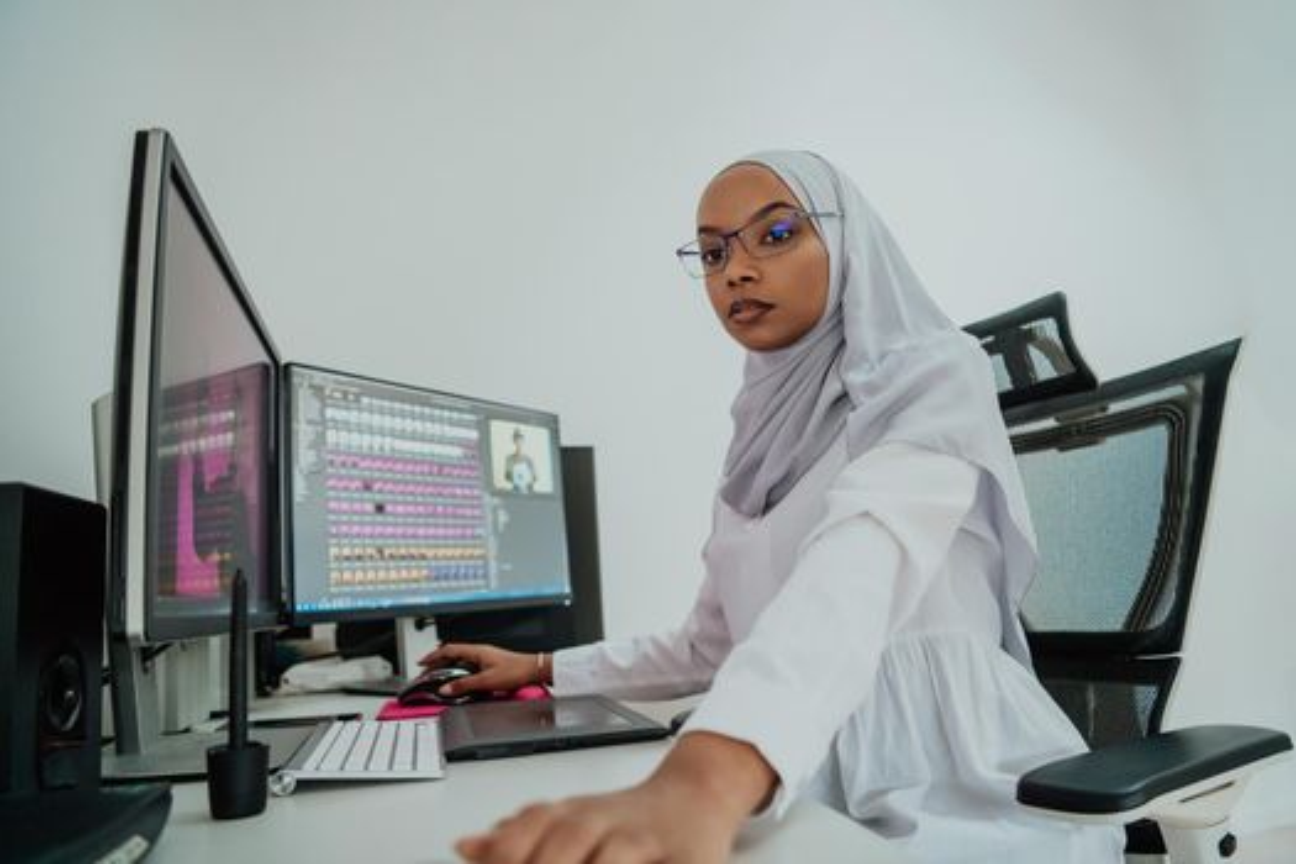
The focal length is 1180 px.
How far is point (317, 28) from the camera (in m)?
2.320
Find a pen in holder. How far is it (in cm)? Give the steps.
Position in the image: (238, 754)
Edge pixels: (238, 818), (240, 571)
Size in the image = sqrt((240 - 238)^2 + (818 - 571)^2) = 247 px
True size: about 18.0 cm
Distance = focal length * true size / size in the image = 1180 * 18.0 / 247 = 86.0 cm
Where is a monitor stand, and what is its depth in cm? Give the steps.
Position in the image: (156, 744)
Edge pixels: (114, 709), (280, 766)
Size in the image = sqrt((280 - 114)^2 + (766 - 709)^2) = 176 px
True size: about 16.5 cm
Distance = focal length * true size / size in the image = 1180 * 16.5 / 176 = 110.6 cm
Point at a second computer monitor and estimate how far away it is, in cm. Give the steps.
Position in the image: (418, 502)
Edge pixels: (287, 470), (566, 539)
Size in the image = sqrt((566 - 287)^2 + (539 - 470)^2) = 287 px
True size: about 42.4 cm
Distance = focal length * true size / size in the image = 1180 * 42.4 / 287 = 174.3 cm
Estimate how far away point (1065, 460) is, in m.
1.513
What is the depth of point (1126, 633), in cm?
136.8
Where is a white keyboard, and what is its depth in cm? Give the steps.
Position in the image: (364, 754)
Edge pixels: (270, 778), (440, 744)
Size in the image = sqrt((440 - 270)^2 + (778 - 744)^2) = 173 px
True size: about 15.4 cm
Distance = focal length * true size / size in the image = 1180 * 15.4 / 173 = 105.0 cm
